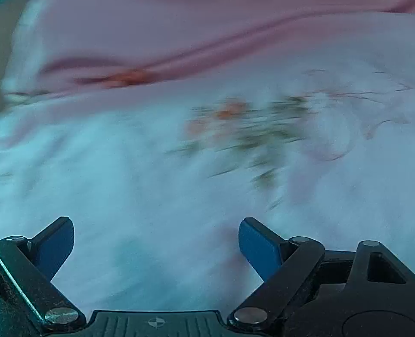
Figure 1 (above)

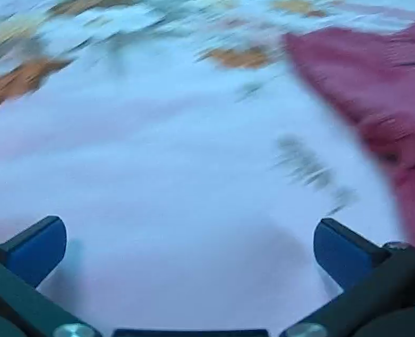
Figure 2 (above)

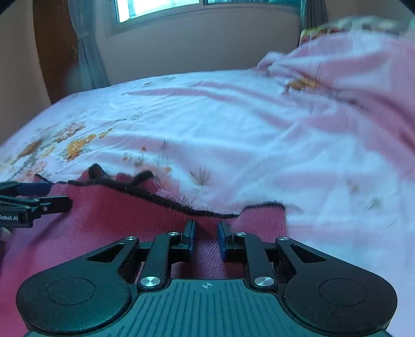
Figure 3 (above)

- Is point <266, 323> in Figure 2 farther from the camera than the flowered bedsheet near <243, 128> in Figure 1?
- no
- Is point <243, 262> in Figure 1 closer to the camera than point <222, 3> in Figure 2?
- yes
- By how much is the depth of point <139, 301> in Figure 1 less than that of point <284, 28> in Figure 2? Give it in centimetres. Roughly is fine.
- 24 cm
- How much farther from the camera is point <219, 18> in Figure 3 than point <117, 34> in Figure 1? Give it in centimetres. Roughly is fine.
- 64 cm
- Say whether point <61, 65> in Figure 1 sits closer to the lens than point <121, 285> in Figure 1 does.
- no
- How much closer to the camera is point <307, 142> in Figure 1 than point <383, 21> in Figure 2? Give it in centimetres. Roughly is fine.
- 24 cm
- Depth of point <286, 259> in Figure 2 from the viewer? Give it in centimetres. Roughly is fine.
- approx. 16 cm
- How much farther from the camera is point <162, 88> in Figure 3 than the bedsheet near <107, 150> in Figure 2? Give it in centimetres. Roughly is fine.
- 27 cm
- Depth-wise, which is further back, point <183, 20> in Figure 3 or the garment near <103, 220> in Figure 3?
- point <183, 20> in Figure 3
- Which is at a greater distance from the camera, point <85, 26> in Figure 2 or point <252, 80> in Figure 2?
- point <85, 26> in Figure 2
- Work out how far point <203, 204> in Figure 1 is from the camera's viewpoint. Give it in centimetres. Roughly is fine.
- approx. 19 cm
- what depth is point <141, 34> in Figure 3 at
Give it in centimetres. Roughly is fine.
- approx. 117 cm
